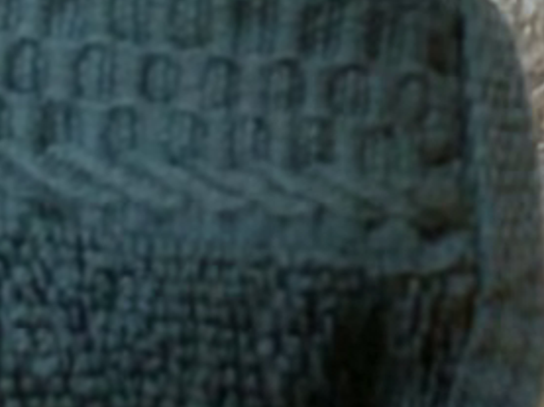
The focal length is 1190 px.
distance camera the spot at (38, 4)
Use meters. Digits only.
0.134
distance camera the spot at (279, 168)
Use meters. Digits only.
0.133
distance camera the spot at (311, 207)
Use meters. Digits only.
0.133
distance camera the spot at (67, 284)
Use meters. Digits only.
0.137
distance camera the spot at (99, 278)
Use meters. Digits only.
0.137
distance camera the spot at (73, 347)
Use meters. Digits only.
0.138
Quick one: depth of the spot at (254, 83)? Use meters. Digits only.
0.133
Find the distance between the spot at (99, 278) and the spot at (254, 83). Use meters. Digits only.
0.028
